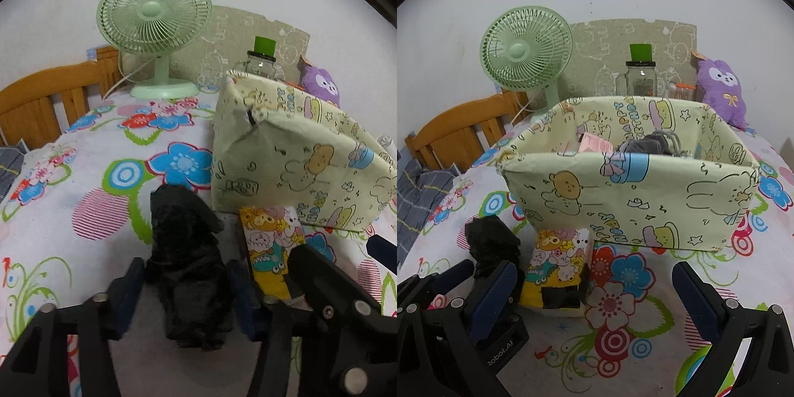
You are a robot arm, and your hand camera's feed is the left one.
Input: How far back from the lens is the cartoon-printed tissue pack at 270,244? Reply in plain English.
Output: Maybe 11.8 centimetres.
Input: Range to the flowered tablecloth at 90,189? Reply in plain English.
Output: Depth: 16.6 centimetres.
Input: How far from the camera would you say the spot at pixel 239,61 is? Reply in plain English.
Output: That's 44.4 centimetres.
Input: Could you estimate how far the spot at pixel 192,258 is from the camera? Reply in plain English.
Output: I'd estimate 10.1 centimetres.
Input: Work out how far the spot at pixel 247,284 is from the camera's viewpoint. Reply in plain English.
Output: Approximately 8.6 centimetres.
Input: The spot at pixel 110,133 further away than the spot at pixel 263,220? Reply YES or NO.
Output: YES.
